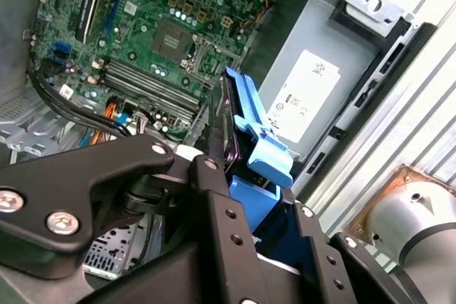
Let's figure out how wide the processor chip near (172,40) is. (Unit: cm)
4.4 centimeters.
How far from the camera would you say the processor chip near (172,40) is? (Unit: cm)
39.4 centimeters.
